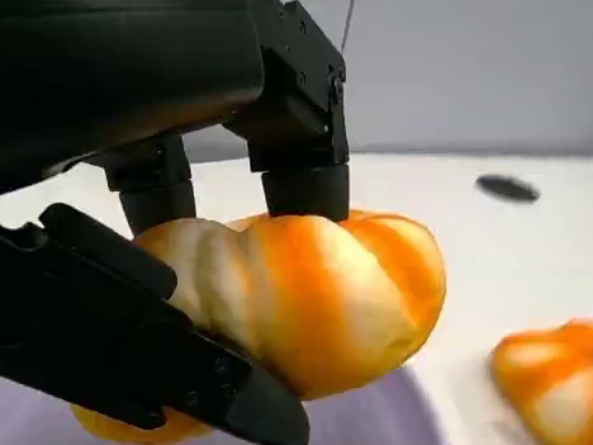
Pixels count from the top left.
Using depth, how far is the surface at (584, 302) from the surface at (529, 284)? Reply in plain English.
Roughly 3.1 cm in a straight line.

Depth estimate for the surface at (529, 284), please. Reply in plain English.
It's roughly 31.4 cm from the lens.

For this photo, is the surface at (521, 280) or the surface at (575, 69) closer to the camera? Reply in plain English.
the surface at (521, 280)

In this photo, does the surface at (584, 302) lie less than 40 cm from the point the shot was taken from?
yes

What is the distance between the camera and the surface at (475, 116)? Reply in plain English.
About 45.9 cm.

